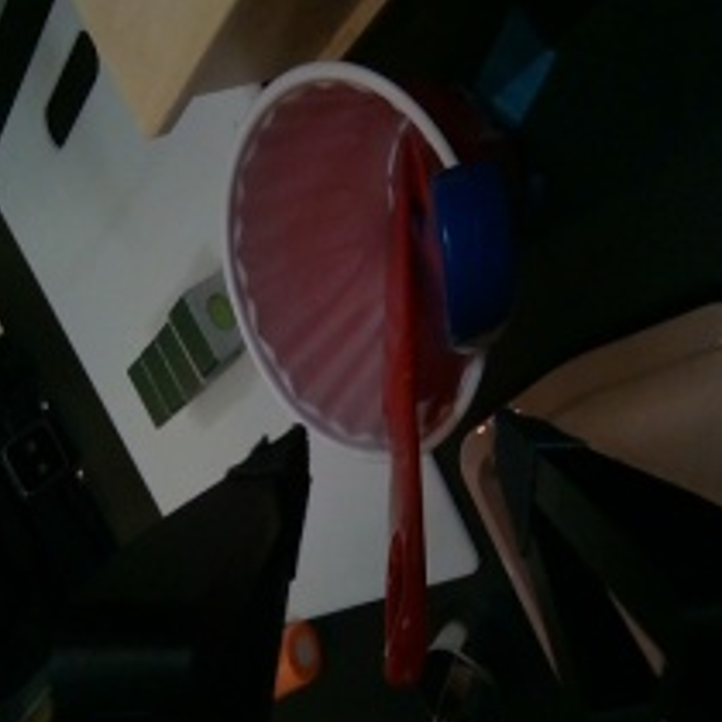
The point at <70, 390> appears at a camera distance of 49.5 cm.
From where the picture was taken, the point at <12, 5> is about 37.8 cm away.
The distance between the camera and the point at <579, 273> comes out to 24.5 cm.
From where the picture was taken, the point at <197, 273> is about 36.7 cm away.
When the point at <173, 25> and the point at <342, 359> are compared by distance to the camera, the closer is the point at <173, 25>.
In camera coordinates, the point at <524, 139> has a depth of 24.0 cm.
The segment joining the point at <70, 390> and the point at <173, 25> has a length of 38.1 cm.
